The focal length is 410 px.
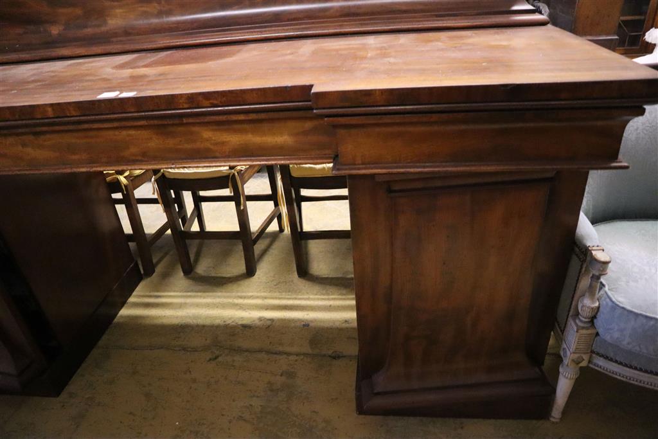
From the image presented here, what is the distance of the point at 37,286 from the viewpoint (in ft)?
5.05

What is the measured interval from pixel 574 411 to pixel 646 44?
3.93 m

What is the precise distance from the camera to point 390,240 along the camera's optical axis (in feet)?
3.60

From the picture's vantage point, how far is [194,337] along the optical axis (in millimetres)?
1851

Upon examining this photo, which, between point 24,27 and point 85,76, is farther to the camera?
point 24,27

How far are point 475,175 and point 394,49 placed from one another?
1.29 feet

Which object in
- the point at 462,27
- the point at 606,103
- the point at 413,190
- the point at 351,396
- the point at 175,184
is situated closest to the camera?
the point at 606,103

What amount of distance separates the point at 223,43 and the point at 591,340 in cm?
142

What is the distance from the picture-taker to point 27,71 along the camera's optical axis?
4.14 feet

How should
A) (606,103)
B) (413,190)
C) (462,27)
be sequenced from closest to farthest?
(606,103)
(413,190)
(462,27)

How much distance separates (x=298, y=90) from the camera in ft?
2.70

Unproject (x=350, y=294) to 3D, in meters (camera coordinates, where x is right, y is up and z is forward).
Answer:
(0.11, -0.37, 2.05)

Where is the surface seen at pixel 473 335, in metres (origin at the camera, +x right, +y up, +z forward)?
(0.44, -0.35, 1.26)

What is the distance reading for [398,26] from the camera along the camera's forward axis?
1.28m

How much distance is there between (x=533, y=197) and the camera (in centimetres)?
101

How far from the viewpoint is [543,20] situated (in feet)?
4.06

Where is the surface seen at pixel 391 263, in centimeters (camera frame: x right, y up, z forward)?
(17, -12, 114)

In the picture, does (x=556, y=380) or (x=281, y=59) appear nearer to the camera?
(x=281, y=59)

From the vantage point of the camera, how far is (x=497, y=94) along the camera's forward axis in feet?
2.45

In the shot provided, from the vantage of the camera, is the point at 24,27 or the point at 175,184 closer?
the point at 24,27

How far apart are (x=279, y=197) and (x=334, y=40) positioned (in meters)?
1.06

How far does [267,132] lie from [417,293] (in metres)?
0.63

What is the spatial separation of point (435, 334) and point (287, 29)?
3.52 feet
